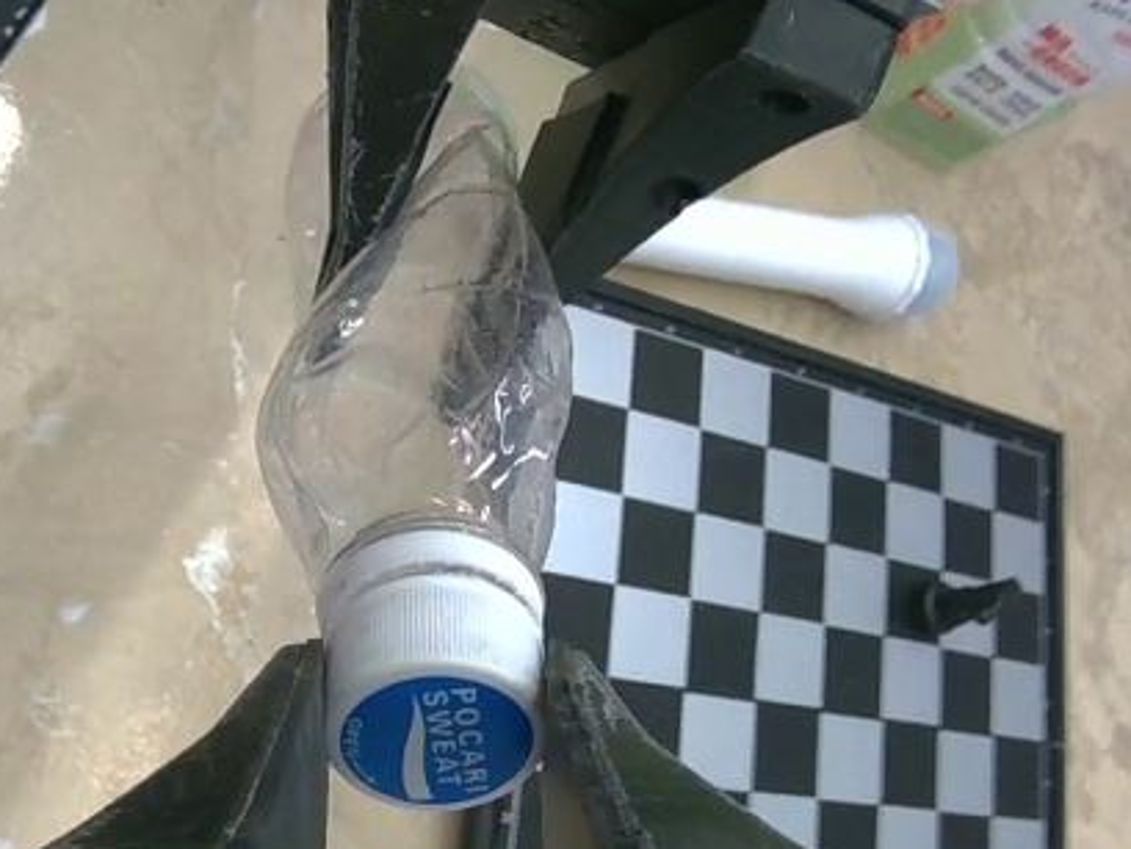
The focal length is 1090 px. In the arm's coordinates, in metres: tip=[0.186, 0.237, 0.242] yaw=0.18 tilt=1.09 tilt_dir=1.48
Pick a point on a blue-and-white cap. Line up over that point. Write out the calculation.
Blue-and-white cap: pixel (432, 695)
Going straight down, the gripper lands at: (437, 675)
Gap right in the image ≈ -0.008 m
Gap up in the image ≈ -0.003 m
Image right, in the arm's axes = (cos(yaw), sin(yaw)) = (cos(0.18), sin(0.18)) = (0.984, 0.179)
Image up, in the arm's axes = (-sin(yaw), cos(yaw)) = (-0.179, 0.984)
Move = gap right · image right + gap up · image up = -0.008 · (0.984, 0.179) + (-0.003) · (-0.179, 0.984) = (-0.007, -0.004) m
New position = tip + move = (0.186, 0.237) + (-0.007, -0.004) = (0.179, 0.233) m
Distance to move = √((-0.007)² + (-0.004)²) = 0.008 m
Lined up already (within 0.02 m)? 0.008 < 0.02, so yes
